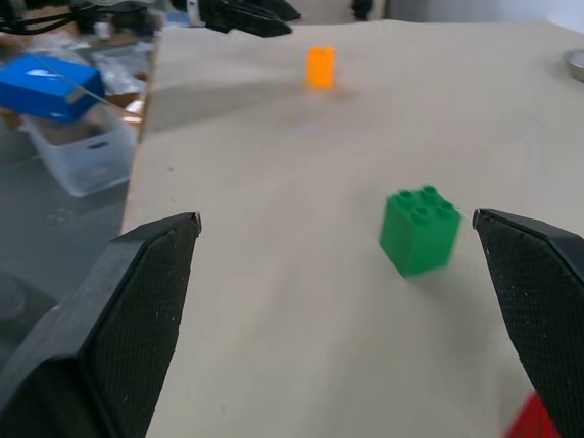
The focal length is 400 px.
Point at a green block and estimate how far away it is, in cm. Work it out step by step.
Position in the image: (421, 221)
Endpoints: (383, 224), (454, 238)
Apparent size = √((454 - 383)² + (238 - 224)²) = 72 px
Physical size ≈ 4.2 cm
Distance = focal length × physical size / apparent size = 400 × 4.2 / 72 = 23.3 cm
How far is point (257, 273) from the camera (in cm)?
23.4
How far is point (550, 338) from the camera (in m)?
0.072
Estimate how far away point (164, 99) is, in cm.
42.7
